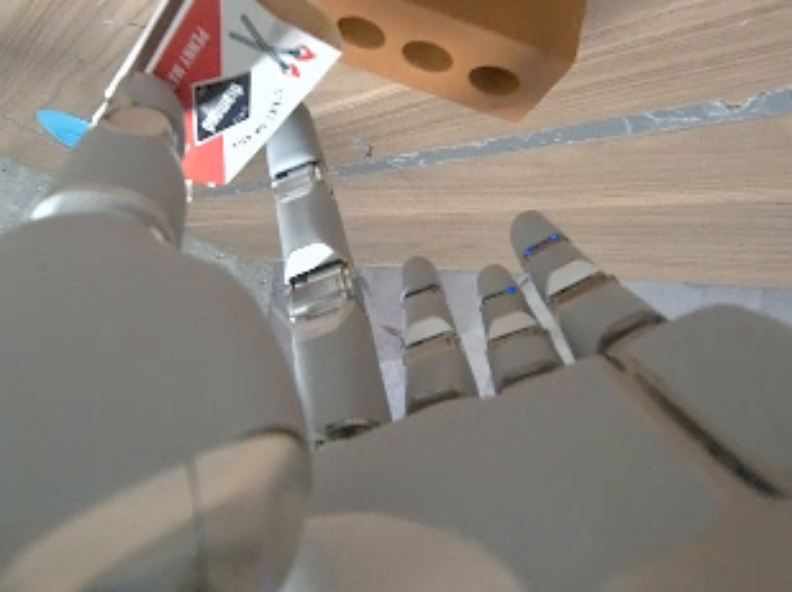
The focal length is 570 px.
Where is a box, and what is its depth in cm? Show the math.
Pixel: (224, 62)
Endpoints: (153, 16), (285, 122)
Apparent size = √((285 − 153)² + (122 − 16)²) = 169 px
Actual size ≈ 3.6 cm
Distance from the camera = focal length × actual size / apparent size = 570 × 3.6 / 169 = 12.1 cm
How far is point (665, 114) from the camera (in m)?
0.285
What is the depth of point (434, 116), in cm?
35.5
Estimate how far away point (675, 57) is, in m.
0.245
